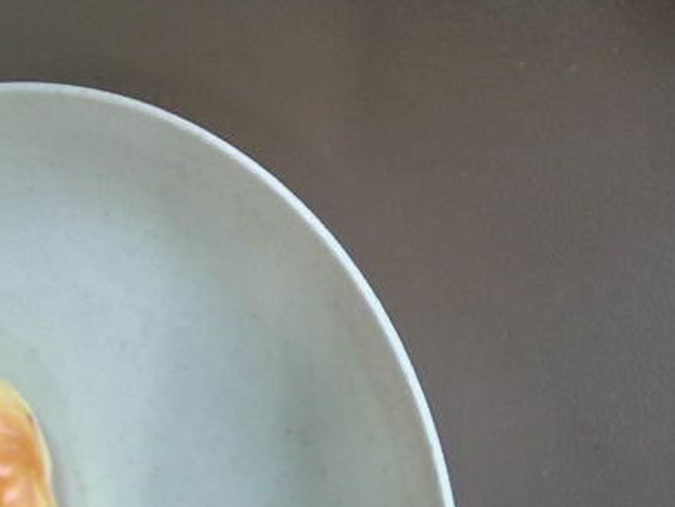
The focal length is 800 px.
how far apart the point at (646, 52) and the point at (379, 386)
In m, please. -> 0.091 meters
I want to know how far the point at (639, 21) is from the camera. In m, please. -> 0.168 meters
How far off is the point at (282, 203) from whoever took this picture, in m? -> 0.173 meters
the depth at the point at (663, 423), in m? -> 0.160 meters
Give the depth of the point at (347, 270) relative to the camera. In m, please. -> 0.169 meters
